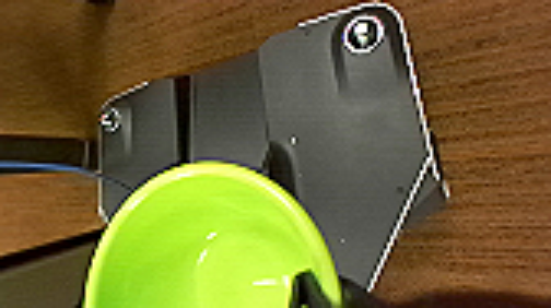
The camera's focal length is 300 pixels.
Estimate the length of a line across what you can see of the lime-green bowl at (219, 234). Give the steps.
True size ≈ 10.4 cm
Opposite edges: (103, 234), (319, 234)
Apparent size = 319 - 103 = 216 px
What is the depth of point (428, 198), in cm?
39.8
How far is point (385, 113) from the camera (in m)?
0.418
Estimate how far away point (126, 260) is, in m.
0.148
